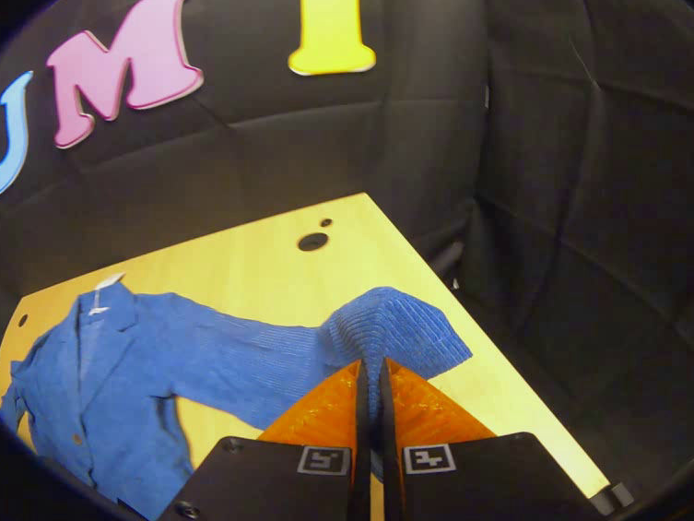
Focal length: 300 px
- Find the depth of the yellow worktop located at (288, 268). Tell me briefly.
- The z-distance from the camera to the yellow worktop located at (288, 268) is 445 mm.
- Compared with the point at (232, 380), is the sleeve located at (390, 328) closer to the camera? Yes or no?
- Yes.
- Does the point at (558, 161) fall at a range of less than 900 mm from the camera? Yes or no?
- Yes.
